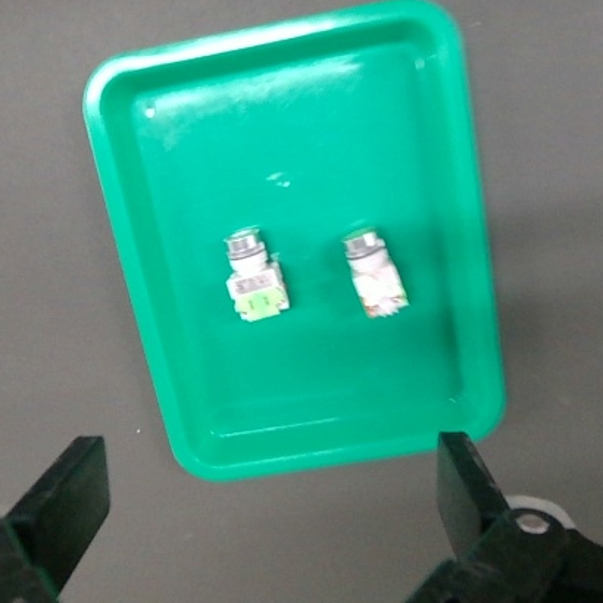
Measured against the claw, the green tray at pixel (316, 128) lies right.
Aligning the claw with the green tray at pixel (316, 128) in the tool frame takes 1.5 centimetres right and 13.3 centimetres up.
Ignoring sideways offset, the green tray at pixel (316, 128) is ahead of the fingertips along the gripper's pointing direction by 27.1 centimetres.
